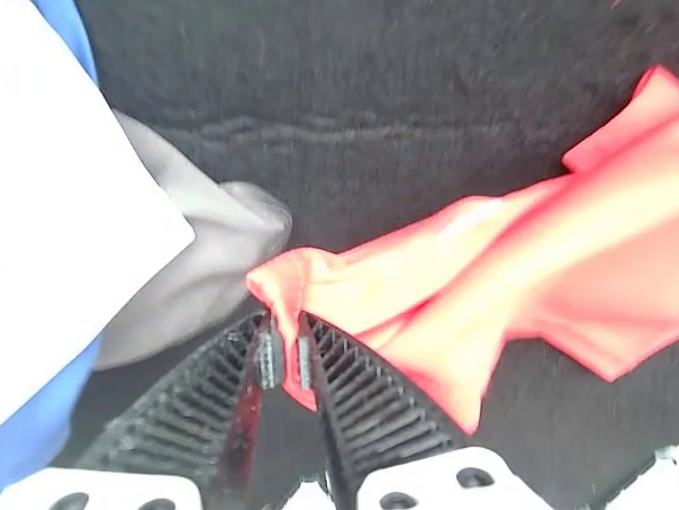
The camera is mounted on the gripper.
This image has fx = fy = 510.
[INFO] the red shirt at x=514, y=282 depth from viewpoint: 0.187 metres
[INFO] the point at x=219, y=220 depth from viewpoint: 0.221 metres
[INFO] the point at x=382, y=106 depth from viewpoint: 0.220 metres
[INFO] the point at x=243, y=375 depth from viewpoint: 0.106 metres
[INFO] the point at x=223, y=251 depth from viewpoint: 0.227 metres
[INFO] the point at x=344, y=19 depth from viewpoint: 0.201 metres
